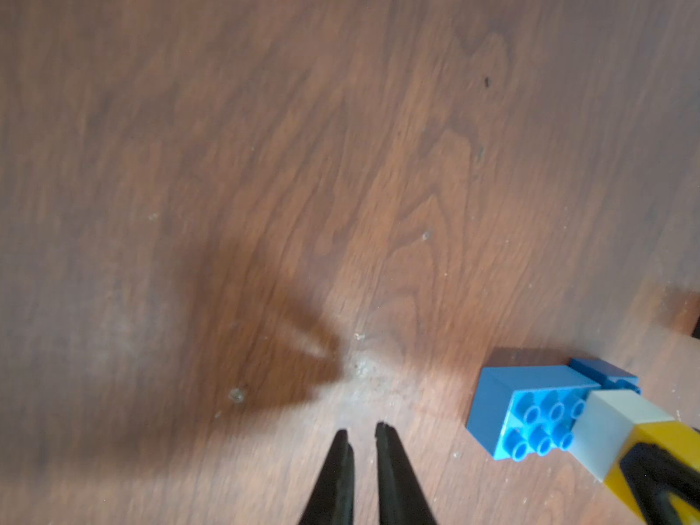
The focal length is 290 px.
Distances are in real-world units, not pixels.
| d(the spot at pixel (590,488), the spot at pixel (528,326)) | 167 mm |
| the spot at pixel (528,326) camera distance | 136 mm |
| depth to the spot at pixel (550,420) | 127 mm |
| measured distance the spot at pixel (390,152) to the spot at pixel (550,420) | 132 mm |
